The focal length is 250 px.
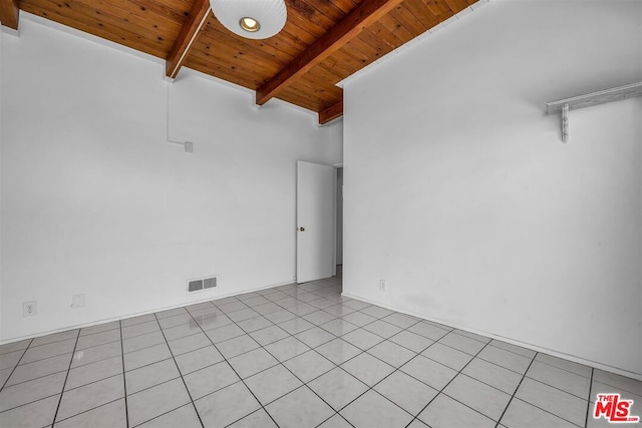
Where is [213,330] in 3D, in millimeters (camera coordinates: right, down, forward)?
(-1150, 1241, 2693)

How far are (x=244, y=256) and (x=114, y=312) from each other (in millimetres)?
1634

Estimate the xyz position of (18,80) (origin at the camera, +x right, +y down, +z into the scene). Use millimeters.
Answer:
(-2939, -1296, 2453)

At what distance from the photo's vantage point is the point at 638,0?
1810 millimetres

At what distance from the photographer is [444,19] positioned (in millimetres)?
2652

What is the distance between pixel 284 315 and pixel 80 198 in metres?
2.58

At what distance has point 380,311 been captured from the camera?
10.5 feet

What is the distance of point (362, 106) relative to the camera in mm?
3621

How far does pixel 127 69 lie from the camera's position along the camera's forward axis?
3.02 metres

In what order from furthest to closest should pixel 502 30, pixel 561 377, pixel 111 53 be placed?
pixel 111 53, pixel 502 30, pixel 561 377

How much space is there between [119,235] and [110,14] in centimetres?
227

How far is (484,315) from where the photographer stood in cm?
250

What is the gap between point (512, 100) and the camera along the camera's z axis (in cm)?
233

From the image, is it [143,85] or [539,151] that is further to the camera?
[143,85]

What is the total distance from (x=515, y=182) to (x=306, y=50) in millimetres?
2673

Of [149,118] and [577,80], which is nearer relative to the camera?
[577,80]

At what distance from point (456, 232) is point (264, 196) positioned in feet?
9.36

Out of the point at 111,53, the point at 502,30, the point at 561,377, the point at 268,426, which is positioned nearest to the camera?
the point at 268,426

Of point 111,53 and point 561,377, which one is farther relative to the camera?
point 111,53

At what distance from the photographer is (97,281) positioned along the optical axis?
279 centimetres

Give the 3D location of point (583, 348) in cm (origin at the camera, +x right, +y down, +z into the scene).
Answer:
(210, 107, 202)

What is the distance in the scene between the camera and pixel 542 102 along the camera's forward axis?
7.16ft

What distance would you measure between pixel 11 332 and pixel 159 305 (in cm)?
120
